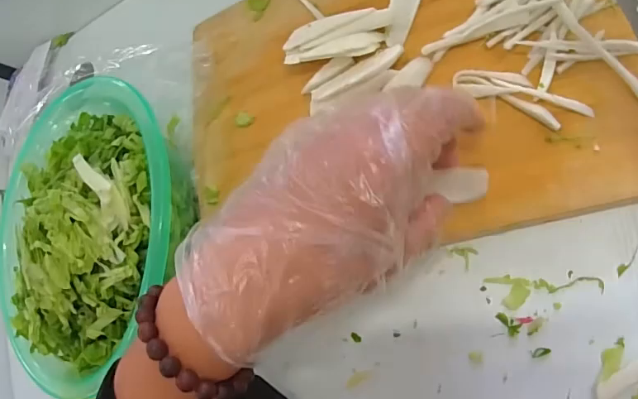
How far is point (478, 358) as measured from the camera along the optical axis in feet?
0.859

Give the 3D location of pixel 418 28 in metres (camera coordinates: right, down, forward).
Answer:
(0.057, -0.108, 0.301)

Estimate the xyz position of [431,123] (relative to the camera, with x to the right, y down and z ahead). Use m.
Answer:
(0.047, -0.033, 0.215)

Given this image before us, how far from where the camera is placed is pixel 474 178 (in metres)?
0.258

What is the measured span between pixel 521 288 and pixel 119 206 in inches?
10.06

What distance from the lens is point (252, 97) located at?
13.91 inches

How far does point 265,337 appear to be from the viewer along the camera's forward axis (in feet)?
0.675

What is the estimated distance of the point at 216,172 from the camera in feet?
1.171

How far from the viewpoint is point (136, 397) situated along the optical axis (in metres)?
0.230

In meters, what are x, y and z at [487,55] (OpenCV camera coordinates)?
(0.093, -0.086, 0.276)

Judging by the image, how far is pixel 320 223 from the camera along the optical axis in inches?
7.95

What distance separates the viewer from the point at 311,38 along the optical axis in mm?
320

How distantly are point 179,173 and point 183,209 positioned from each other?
0.101ft

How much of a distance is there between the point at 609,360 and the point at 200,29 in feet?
1.243

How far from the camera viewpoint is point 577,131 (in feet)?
0.797
